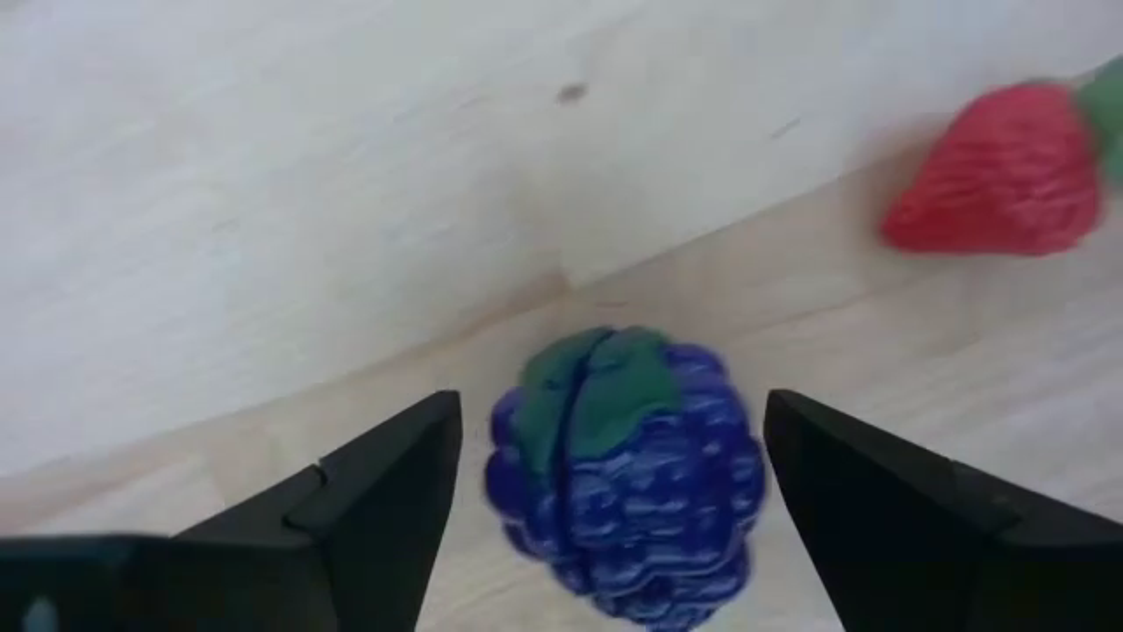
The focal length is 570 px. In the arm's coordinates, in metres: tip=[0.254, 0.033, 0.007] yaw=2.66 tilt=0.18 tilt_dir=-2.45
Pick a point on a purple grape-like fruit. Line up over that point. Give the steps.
Purple grape-like fruit: at (632, 483)
Going straight down, the gripper lands at: (618, 421)
Error right in the image ≈ -0.001 m
Error up in the image ≈ -0.002 m
Image right, in the arm's axes = (cos(yaw), sin(yaw)) = (cos(2.66), sin(2.66)) = (-0.886, 0.463)
Image up, in the arm's axes = (-sin(yaw), cos(yaw)) = (-0.463, -0.886)
Move = error right × image right + error up × image up = -0.001 × (-0.886, 0.463) + (-0.002) × (-0.463, -0.886) = (0.002, 0.001) m
Goal = tip + move = (0.254, 0.033) + (0.002, 0.001) = (0.256, 0.034) m
Length of the move = √(0.002² + 0.001²) = 0.002 m
Lined up already (within 0.02 m)? 0.002 < 0.02, so yes
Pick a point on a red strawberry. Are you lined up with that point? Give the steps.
Red strawberry: at (1001, 172)
Going straight down, the gripper lands at: (618, 421)
Error right in the image ≈ 0.063 m
Error up in the image ≈ 0.046 m
Image right, in the arm's axes = (cos(yaw), sin(yaw)) = (cos(2.66), sin(2.66)) = (-0.886, 0.463)
Image up, in the arm's axes = (-sin(yaw), cos(yaw)) = (-0.463, -0.886)
Move = error right × image right + error up × image up = 0.063 × (-0.886, 0.463) + 0.046 × (-0.463, -0.886) = (-0.077, -0.012) m
Goal = tip + move = (0.254, 0.033) + (-0.077, -0.012) = (0.177, 0.021) m
Length of the move = √((-0.077)² + (-0.012)²) = 0.078 m
Lined up (within 0.02 m)? 0.078 ≥ 0.02, so no
